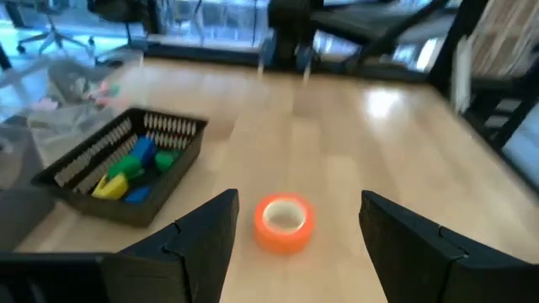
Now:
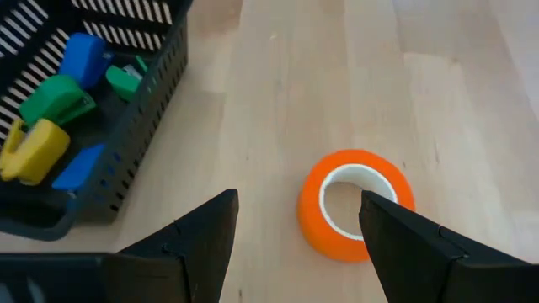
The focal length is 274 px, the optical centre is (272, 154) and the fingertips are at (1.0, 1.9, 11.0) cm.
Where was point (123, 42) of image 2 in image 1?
[165, 144]
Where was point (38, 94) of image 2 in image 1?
[118, 163]
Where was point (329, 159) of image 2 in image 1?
[270, 197]
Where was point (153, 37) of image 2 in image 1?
[183, 141]
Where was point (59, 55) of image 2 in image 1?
[132, 146]
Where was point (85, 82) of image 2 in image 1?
[142, 160]
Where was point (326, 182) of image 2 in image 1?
[267, 207]
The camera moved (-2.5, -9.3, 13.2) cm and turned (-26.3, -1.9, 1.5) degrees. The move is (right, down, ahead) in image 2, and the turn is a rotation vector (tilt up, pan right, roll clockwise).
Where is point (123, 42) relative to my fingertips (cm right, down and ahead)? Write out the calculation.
In image 1: (165, 144)
Lens distortion: small
With the camera's turn undone = (165, 144) rotated by (26.3, 1.9, -1.5) degrees = (160, 10)
Shift in x = 160 − 123 = 37 px
Pixels from centre = 160 − 272 = -112 px
Depth = (focal length × move right − pixels from centre × move ahead) / shift = (274 × (-2.5) − (-112) × 13.2) / 37 = (-685 − (-1478.4)) / 37 = 793.4 / 37 = 21.4 cm
Right of the camera ≈ -11.7 cm
Down from the camera ≈ -8.9 cm
Offset = (right, down, depth) − fingertips = (-11.7, -8.9, 21.4) − (1.0, 1.9, 11.0) = (-12.7, -10.8, 10.4) cm
Would closing now pinch that exact spot? no
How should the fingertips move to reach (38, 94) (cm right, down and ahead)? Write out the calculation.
In image 1: (118, 163)
Lens distortion: small
With the camera's turn undone = (118, 163) rotated by (26.3, 1.9, -1.5) degrees = (115, 35)
Shift in x = 115 − 38 = 77 px
Pixels from centre = 115 − 272 = -157 px
Depth = (focal length × move right − pixels from centre × move ahead) / shift = (274 × (-2.5) − (-157) × 13.2) / 77 = (-685 − (-2072.4)) / 77 = 1387.4 / 77 = 18.0 cm
Right of the camera ≈ -15.6 cm
Down from the camera ≈ -4.0 cm
Offset = (right, down, depth) − fingertips = (-15.6, -4.0, 18.0) − (1.0, 1.9, 11.0) = (-16.6, -5.9, 7.0) cm
Would closing now pinch that exact spot? no
